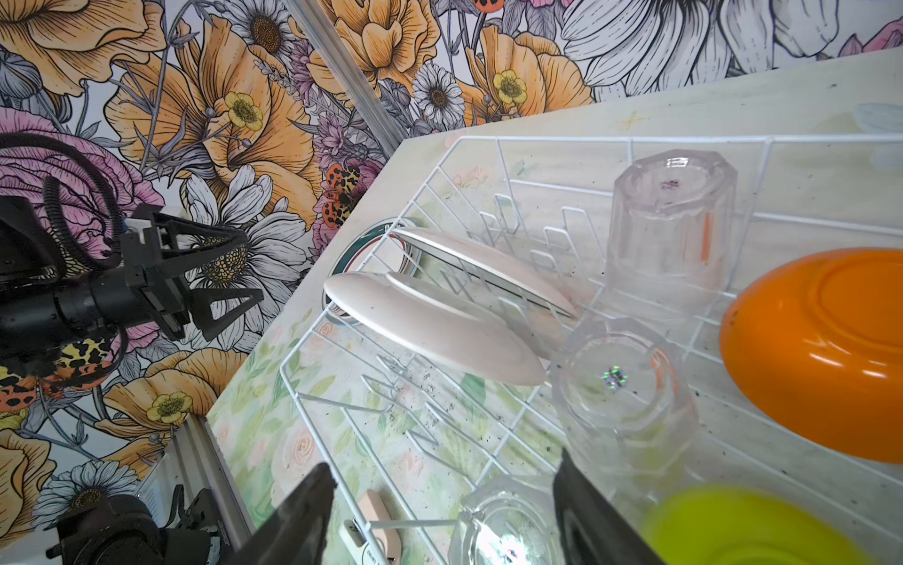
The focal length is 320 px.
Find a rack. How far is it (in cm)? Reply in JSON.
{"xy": [531, 203], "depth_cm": 43.6}
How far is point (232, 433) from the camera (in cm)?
52.0
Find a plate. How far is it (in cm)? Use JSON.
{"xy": [447, 328], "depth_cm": 20.3}
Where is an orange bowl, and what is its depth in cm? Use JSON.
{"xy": [813, 324], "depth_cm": 16.4}
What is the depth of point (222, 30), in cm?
55.3
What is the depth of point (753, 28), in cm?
35.0
